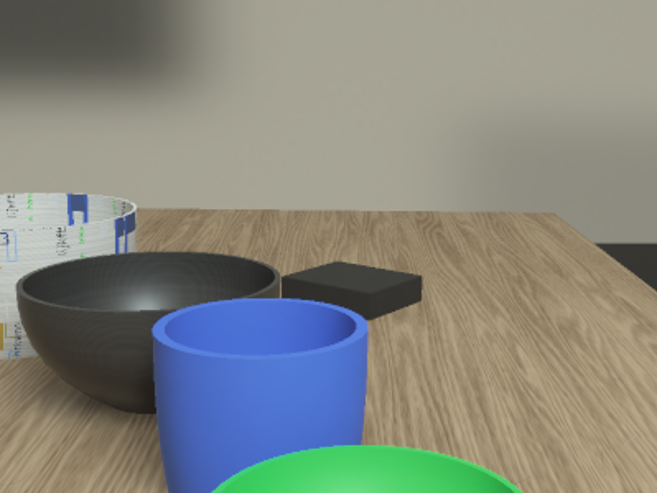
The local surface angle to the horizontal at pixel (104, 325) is 87 deg.
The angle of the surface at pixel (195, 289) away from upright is 17 deg.
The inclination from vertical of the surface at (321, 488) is 25 deg.
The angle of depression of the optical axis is 12 deg.
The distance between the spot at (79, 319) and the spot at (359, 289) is 27 cm.
